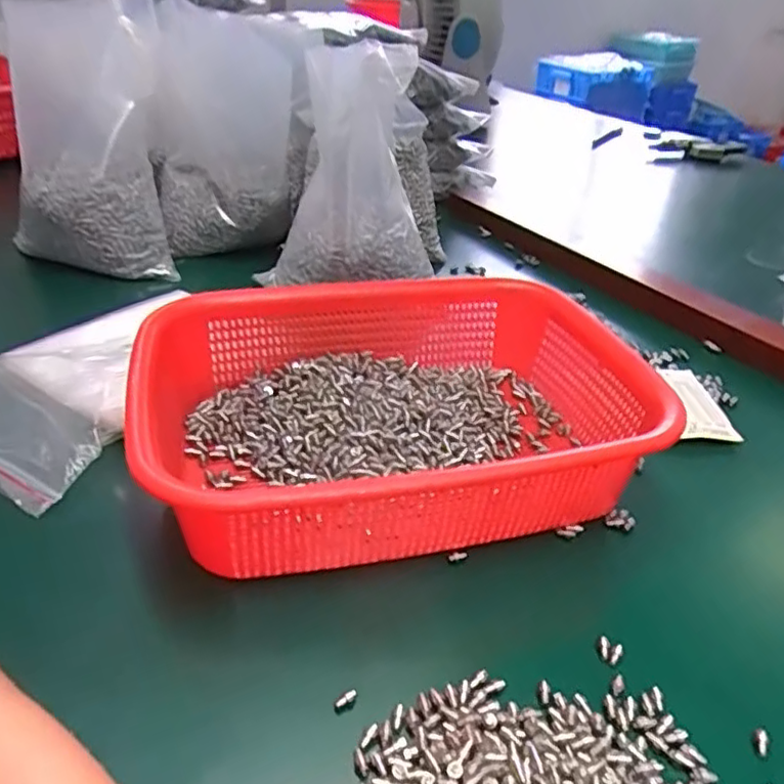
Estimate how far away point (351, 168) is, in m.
0.480
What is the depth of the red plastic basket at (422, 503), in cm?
39.4
